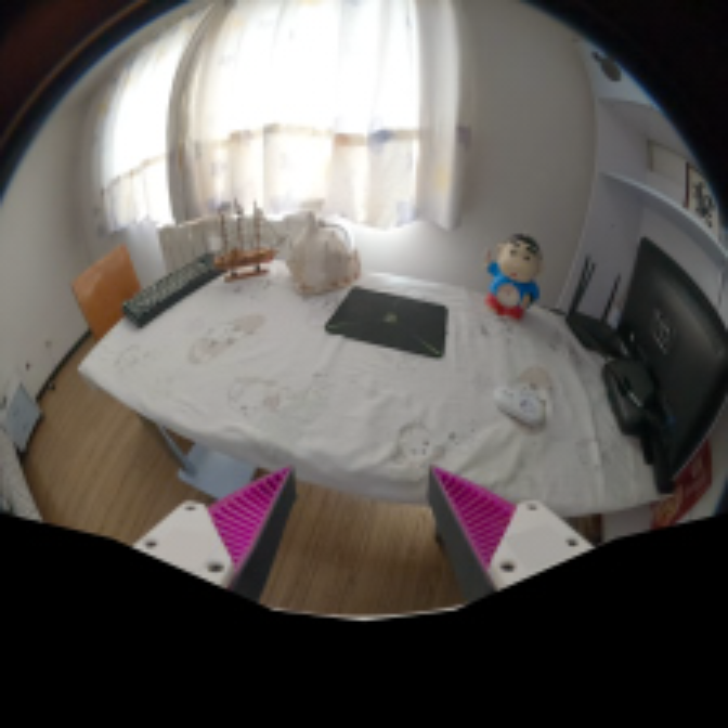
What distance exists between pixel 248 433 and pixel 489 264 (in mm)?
675

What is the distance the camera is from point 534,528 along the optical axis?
0.249 ft

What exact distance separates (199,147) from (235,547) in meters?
1.187

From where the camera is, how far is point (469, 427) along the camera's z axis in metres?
0.434

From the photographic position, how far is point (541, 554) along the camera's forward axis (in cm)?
6.1

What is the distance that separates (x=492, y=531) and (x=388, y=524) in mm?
1103

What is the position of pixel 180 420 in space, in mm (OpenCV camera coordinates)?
(-309, 98, 397)

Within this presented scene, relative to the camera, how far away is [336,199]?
2.726 feet

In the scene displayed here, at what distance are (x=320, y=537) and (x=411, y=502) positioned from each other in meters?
0.796

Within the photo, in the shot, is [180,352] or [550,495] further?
[180,352]

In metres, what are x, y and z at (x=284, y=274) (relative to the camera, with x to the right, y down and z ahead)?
(-0.230, -0.254, 0.771)

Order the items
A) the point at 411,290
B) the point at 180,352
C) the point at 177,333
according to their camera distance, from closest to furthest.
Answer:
the point at 180,352 → the point at 177,333 → the point at 411,290

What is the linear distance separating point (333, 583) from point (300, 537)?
23.0 centimetres

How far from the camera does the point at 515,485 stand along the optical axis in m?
0.355

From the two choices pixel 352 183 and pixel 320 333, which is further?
pixel 352 183

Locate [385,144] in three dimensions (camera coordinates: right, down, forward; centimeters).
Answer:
(5.9, -62.0, 62.9)

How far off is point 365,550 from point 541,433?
2.774ft

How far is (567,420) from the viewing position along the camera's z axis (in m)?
0.443

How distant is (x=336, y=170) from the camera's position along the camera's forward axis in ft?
2.452

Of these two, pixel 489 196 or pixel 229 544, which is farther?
pixel 489 196

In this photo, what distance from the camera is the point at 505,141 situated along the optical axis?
62.0 centimetres

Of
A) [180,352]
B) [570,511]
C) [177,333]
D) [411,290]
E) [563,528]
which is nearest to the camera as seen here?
[563,528]

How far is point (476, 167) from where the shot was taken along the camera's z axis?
0.722 metres
